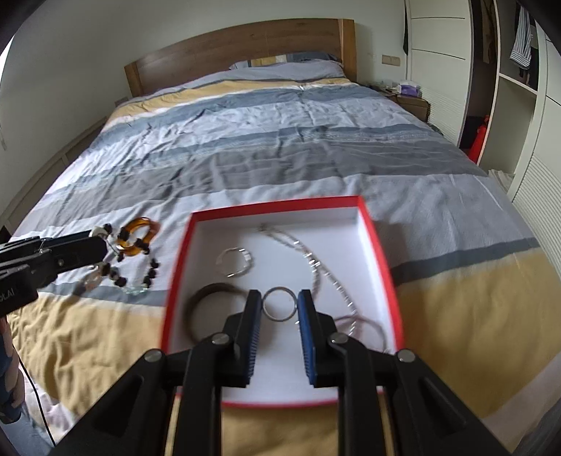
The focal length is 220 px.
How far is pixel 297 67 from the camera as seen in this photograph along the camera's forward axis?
1.173 metres

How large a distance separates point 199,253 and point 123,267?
13.4cm

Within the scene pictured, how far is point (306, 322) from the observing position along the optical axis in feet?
0.294

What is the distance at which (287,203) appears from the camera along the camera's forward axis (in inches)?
10.05

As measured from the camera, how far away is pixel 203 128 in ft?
2.148

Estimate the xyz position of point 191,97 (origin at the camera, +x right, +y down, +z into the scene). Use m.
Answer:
(-0.524, -0.784, 1.093)

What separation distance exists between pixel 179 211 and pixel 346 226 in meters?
0.256

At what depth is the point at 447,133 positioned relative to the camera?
1081 millimetres

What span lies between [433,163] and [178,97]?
4.571 feet

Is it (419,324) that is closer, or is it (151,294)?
(419,324)

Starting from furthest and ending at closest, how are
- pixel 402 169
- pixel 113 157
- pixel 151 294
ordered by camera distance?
pixel 113 157 → pixel 402 169 → pixel 151 294

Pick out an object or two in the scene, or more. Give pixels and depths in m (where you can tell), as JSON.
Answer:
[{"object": "red box", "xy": [378, 248], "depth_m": 0.199}, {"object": "thin silver bangle", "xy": [234, 262]}, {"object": "dark bangle", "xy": [207, 306]}, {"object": "silver ring", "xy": [279, 304]}]

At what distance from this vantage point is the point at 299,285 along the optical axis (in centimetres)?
22.4

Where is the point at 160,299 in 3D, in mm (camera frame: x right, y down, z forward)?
(-141, 83, 226)

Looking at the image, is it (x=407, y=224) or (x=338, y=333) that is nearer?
(x=338, y=333)

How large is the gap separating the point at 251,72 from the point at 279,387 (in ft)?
5.060

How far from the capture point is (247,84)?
109.8cm

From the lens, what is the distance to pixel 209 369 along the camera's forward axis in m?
0.058
